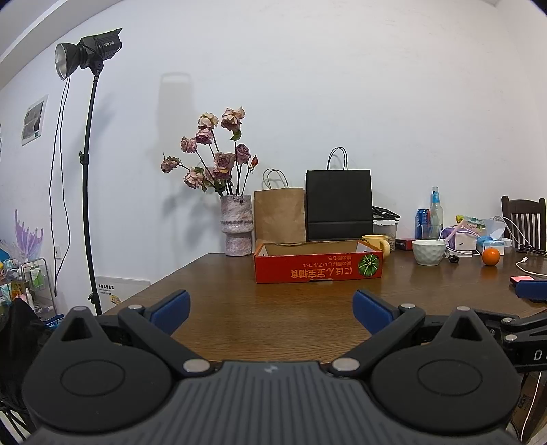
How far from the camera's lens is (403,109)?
97.2 cm

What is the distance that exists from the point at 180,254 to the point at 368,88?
1157mm

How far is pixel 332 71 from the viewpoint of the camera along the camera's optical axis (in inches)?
38.93

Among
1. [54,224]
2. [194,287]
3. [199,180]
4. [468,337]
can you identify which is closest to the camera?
[468,337]

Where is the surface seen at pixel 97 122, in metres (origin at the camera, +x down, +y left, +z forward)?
(-0.607, 1.010, 1.120)

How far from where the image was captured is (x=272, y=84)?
1.022 metres

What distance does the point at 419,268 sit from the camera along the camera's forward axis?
0.647 metres

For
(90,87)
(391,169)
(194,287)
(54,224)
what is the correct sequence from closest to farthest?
1. (194,287)
2. (391,169)
3. (90,87)
4. (54,224)

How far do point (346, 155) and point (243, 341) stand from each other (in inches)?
35.38

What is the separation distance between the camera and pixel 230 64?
1.030m

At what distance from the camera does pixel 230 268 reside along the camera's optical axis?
790mm

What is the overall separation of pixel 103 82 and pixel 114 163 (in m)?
0.569

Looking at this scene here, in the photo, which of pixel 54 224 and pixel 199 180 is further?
pixel 54 224

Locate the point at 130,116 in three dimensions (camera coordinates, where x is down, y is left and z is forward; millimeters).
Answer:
(-589, 749, 1098)

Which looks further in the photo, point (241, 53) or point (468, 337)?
point (241, 53)

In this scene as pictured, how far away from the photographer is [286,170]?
1051 millimetres

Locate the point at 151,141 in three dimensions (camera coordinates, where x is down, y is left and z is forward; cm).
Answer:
(-42.5, 59.1, 109.7)

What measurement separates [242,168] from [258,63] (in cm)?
52.3

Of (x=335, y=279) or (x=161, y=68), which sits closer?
(x=335, y=279)

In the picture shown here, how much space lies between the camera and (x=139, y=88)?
1081mm

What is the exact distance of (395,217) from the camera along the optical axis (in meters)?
0.935

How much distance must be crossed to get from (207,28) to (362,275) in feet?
4.511

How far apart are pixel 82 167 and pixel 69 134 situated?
29.3cm
